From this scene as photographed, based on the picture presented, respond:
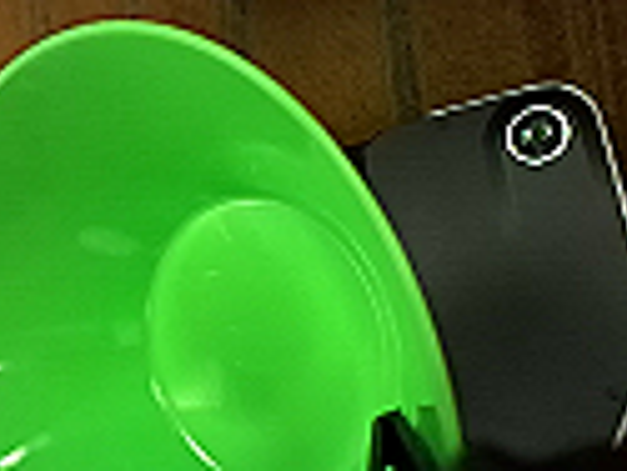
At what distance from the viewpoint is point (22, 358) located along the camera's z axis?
0.185 meters

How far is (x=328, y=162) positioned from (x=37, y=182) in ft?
0.372

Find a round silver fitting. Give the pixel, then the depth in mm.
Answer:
(539, 132), 390 mm

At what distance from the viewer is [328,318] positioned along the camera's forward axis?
164mm

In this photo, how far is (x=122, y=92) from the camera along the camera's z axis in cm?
14.5

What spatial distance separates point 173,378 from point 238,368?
0.032 metres

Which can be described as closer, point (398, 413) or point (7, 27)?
point (398, 413)

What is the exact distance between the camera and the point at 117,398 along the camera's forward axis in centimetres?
19.0

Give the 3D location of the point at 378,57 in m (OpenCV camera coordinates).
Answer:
(0.112, -0.306, 0.769)

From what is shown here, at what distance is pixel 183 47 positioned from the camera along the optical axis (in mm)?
121

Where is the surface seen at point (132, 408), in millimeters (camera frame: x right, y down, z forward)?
(-73, 70, 190)

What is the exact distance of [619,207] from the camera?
14.27 inches

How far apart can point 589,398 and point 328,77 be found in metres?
0.644

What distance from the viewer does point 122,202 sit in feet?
0.592

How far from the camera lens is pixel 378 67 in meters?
0.769

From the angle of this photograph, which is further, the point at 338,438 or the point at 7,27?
the point at 7,27

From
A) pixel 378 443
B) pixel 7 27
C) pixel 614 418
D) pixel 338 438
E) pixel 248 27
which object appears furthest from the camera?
pixel 7 27
